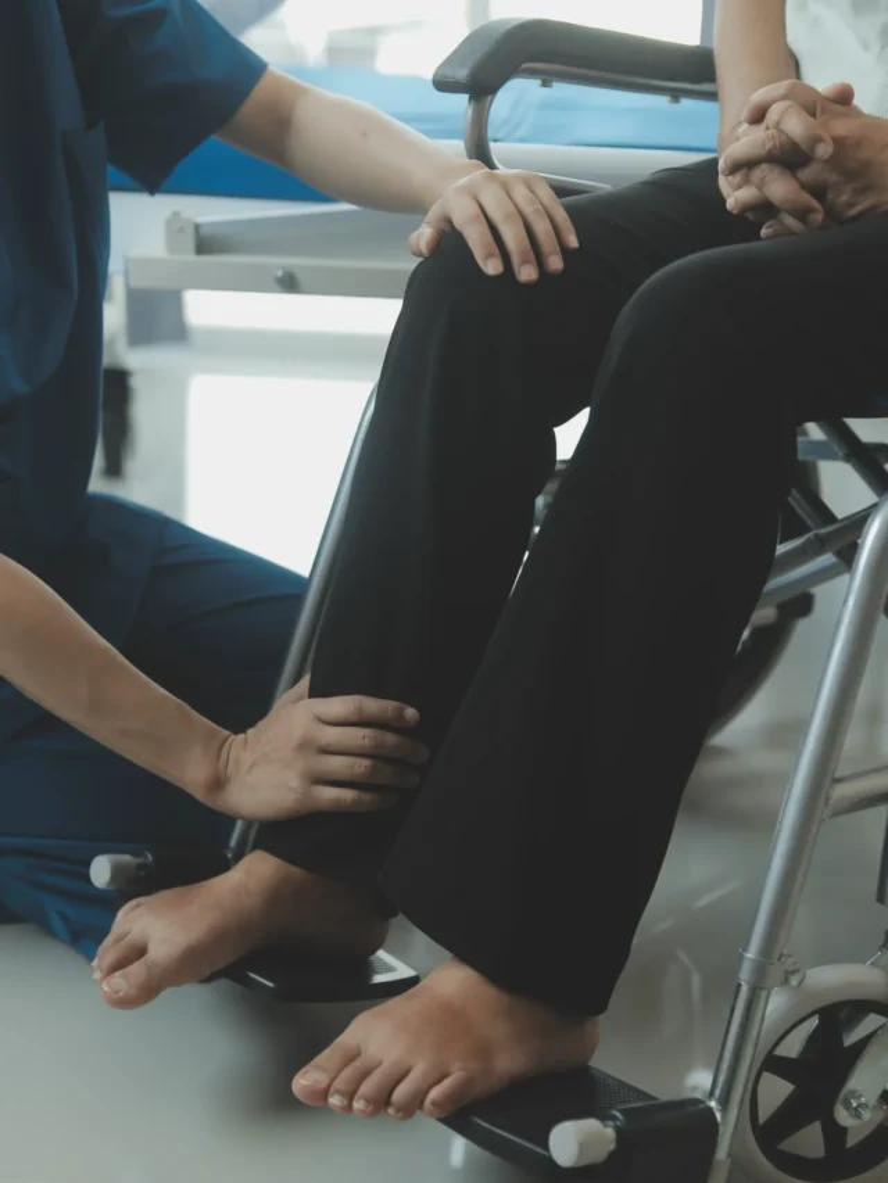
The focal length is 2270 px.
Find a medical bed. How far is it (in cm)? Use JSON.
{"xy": [369, 235], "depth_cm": 264.3}
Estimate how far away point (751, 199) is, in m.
1.382
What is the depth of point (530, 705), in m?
1.187
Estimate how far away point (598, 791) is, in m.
1.184
